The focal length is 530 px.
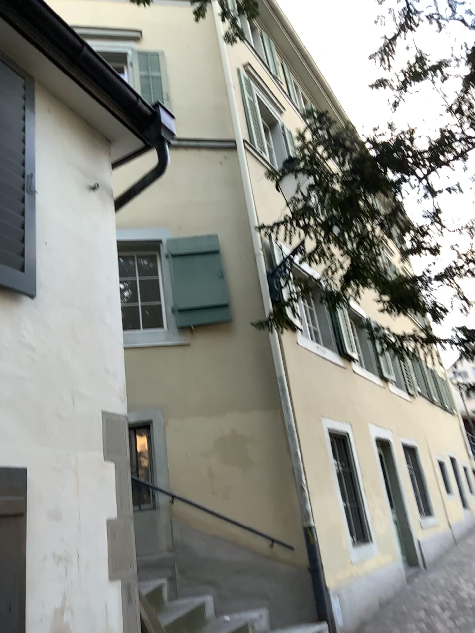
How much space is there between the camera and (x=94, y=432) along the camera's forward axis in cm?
312

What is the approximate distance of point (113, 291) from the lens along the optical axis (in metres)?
3.70

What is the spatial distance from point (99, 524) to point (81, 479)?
0.89 ft

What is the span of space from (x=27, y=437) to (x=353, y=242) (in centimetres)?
208

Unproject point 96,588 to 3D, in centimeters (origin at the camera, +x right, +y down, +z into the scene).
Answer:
(-74, 144, 278)

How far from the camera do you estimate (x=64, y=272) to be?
3.34 m

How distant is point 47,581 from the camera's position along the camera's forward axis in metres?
2.52

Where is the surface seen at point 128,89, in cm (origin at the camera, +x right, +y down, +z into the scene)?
(-84, -172, 403)

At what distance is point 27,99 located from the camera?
3.42m

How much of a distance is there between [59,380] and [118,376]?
503mm

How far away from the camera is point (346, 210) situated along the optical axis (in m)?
3.09

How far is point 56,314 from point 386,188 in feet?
6.88

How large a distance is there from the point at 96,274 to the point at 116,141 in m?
1.30

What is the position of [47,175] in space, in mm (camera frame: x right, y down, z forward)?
(-1252, -911, 3463)

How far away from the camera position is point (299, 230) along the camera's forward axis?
302cm

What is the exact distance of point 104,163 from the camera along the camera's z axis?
416 centimetres

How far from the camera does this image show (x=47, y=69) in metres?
3.59
